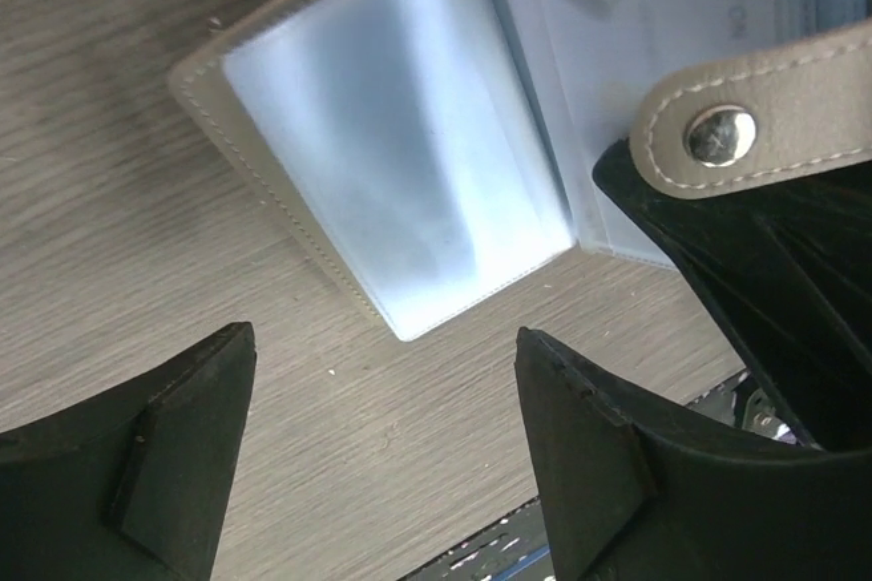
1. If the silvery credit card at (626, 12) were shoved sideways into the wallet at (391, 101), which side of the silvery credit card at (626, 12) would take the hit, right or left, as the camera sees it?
left
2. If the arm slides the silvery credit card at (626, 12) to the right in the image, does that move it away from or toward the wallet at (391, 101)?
away from
